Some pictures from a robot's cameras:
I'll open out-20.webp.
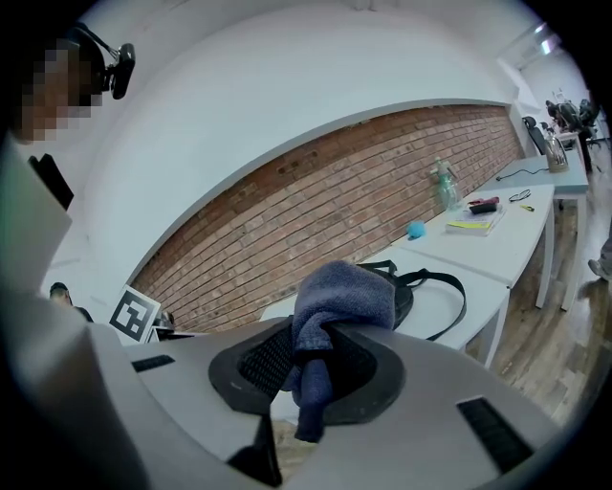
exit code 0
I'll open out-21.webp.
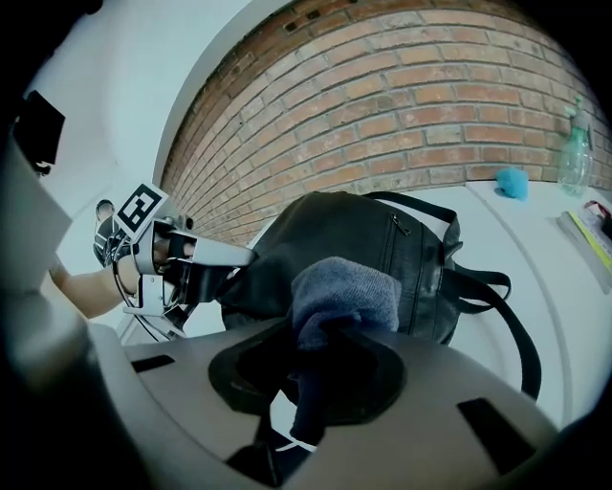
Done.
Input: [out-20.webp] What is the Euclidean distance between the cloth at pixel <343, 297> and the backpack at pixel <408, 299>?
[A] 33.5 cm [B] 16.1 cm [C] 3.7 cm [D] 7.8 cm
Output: [A]
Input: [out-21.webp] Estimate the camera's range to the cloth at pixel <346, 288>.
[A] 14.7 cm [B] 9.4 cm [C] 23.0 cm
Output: [B]
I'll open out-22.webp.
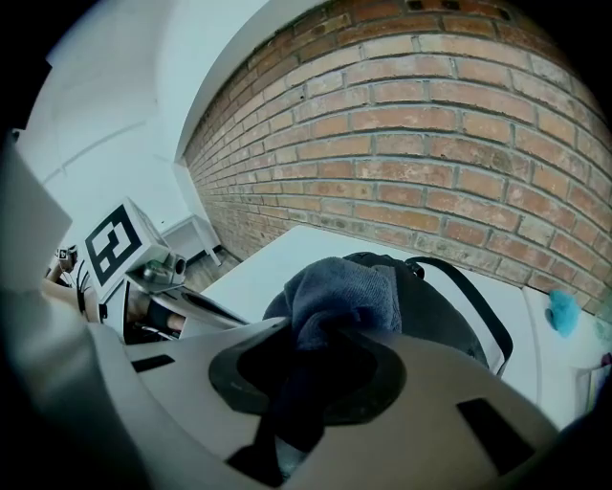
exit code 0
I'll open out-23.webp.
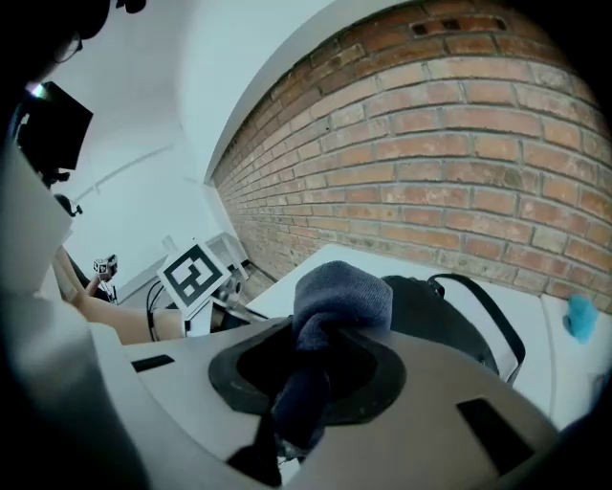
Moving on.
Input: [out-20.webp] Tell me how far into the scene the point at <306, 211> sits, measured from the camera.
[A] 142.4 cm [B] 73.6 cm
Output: [B]
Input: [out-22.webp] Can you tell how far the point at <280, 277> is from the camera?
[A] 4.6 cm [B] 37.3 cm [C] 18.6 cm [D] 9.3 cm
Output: [B]
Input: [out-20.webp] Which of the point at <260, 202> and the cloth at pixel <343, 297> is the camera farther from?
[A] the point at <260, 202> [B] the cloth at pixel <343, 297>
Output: [A]
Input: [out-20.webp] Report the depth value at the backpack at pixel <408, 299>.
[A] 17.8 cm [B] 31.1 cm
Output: [B]
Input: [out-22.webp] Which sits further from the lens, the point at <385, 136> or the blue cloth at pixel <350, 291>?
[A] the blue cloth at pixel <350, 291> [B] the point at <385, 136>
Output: [B]
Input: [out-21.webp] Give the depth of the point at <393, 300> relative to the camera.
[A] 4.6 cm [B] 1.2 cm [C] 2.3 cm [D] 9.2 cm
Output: [D]
